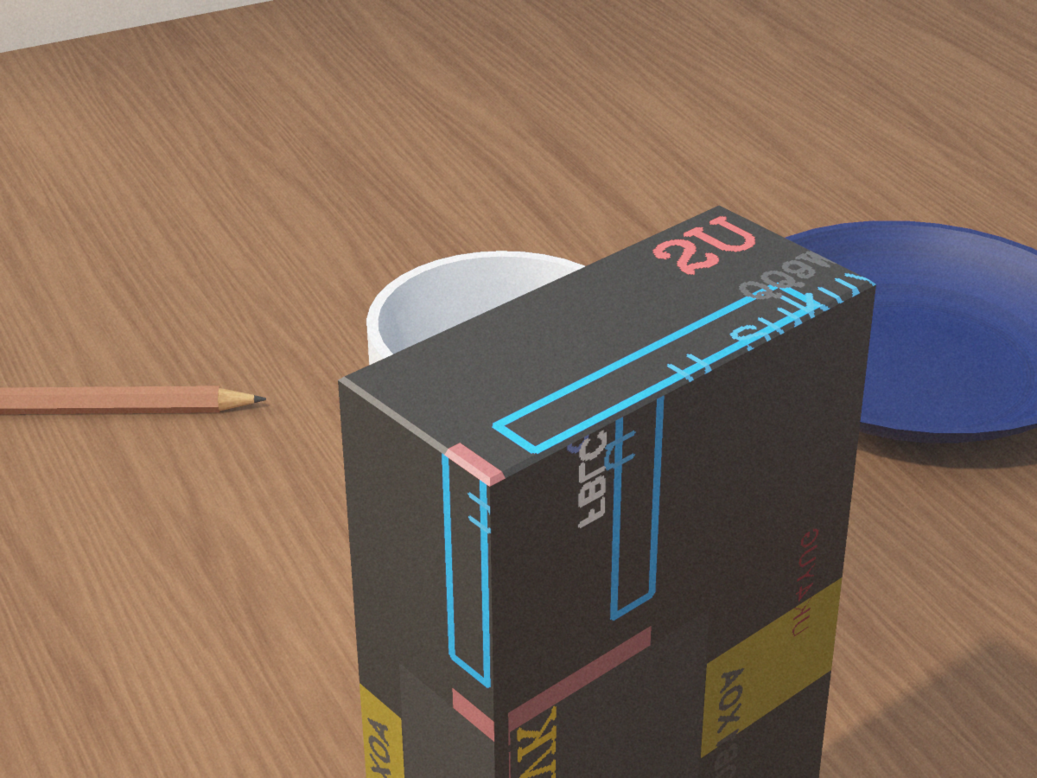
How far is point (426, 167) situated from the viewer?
2.494 ft

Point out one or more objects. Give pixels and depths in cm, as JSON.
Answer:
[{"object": "bowl", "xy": [942, 328], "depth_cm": 65.0}]

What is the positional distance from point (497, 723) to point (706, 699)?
0.193 ft

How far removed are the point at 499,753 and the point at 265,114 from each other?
519 millimetres

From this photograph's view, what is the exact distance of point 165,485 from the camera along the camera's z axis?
1.922 feet

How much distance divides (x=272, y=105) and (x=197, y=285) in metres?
0.150

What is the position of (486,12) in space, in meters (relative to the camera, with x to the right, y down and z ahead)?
(-0.015, -0.176, 0.889)

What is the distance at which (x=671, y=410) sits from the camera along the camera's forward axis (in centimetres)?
31.5

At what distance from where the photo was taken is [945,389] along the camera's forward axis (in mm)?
620

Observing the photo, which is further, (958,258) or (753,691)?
(958,258)

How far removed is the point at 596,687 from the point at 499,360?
2.46 inches

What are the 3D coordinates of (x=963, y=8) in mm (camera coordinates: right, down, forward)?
(209, -179, 890)

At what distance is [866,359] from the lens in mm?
349

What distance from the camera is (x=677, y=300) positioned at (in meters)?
0.335

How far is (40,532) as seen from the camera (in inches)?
22.32

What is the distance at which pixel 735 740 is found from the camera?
1.241ft

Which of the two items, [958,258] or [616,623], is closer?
[616,623]

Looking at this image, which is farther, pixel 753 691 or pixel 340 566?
pixel 340 566
